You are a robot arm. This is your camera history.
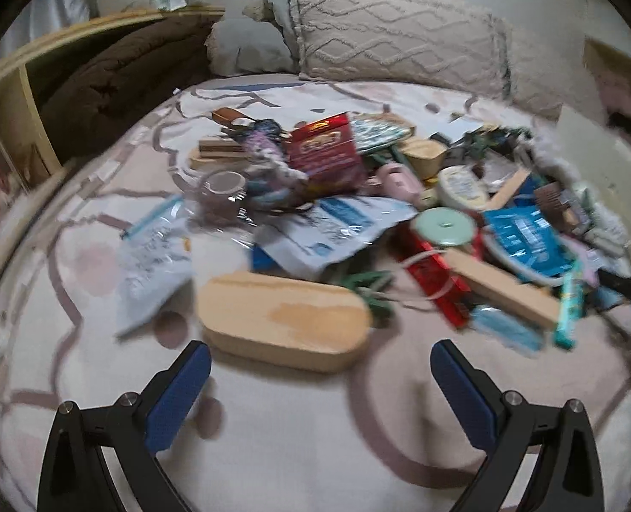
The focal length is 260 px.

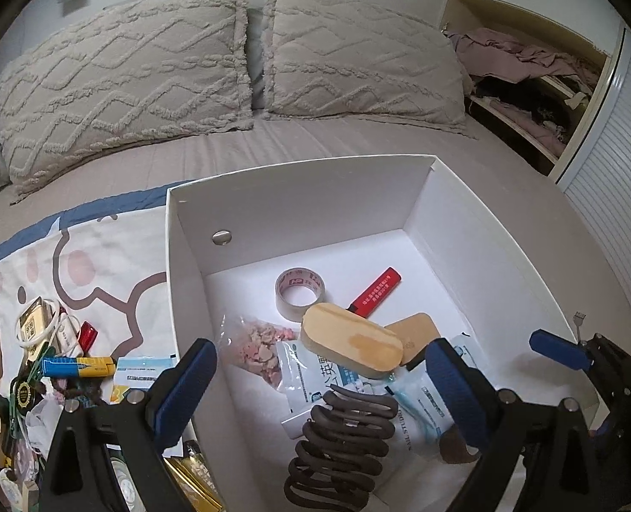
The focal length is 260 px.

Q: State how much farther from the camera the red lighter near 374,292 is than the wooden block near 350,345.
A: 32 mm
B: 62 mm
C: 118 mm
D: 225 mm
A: B
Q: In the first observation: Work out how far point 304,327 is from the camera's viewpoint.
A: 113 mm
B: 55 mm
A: A
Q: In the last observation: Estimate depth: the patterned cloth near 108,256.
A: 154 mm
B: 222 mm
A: B
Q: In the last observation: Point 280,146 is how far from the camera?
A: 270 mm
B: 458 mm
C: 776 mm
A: B
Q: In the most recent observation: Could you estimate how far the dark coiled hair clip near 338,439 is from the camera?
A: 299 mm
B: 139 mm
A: B
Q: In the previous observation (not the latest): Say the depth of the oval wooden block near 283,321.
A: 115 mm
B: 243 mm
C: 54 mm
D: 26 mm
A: A
